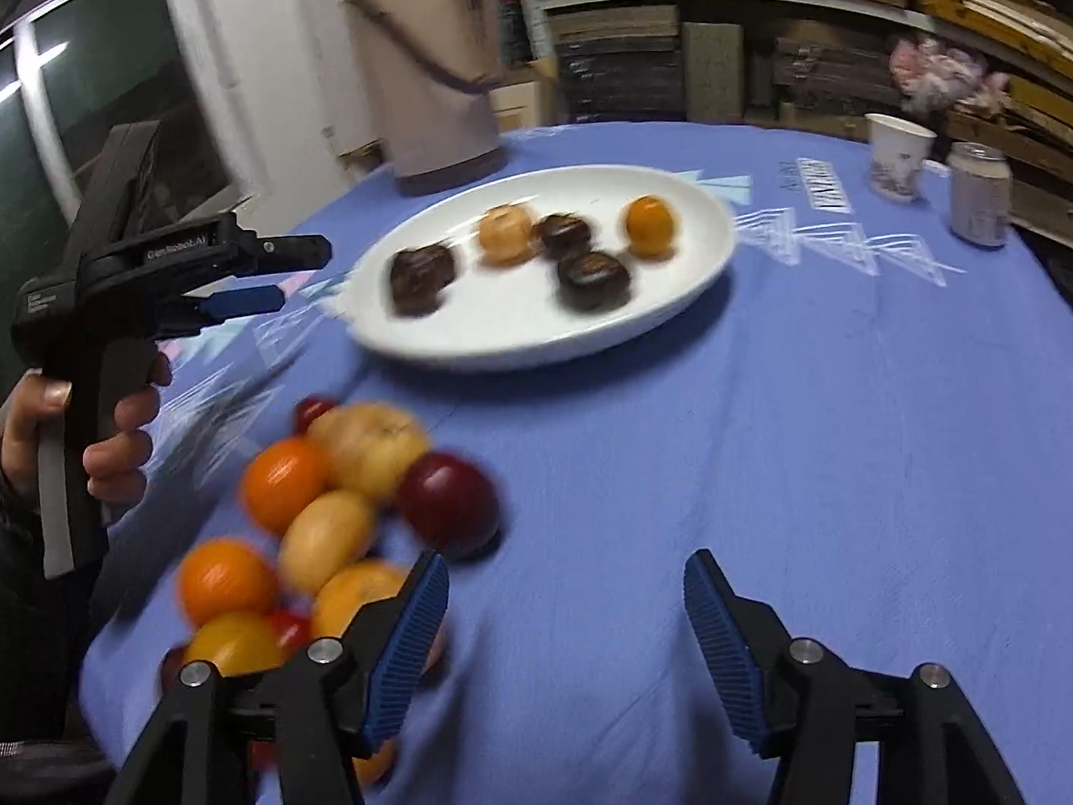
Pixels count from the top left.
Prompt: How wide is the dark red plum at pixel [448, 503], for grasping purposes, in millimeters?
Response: I'd estimate 40mm.

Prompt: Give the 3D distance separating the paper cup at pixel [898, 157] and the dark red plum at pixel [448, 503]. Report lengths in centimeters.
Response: That's roughly 49.8cm.

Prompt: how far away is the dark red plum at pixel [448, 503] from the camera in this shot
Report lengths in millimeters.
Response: Around 156mm.

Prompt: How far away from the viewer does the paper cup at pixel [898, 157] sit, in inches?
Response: Maybe 12.0in.

